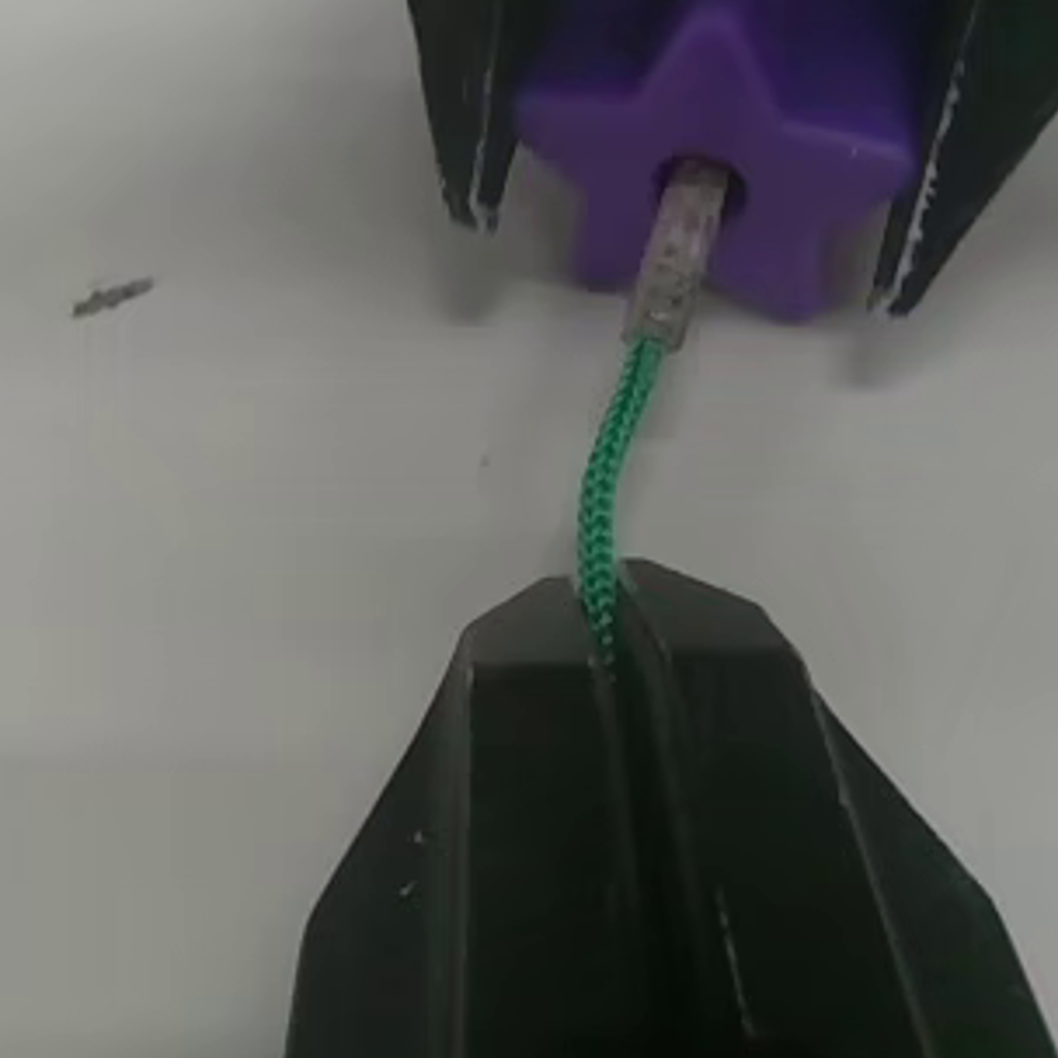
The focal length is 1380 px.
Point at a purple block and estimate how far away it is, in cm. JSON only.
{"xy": [729, 67], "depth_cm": 10.3}
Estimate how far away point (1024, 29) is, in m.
0.099
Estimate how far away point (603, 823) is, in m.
0.066
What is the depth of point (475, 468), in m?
0.123
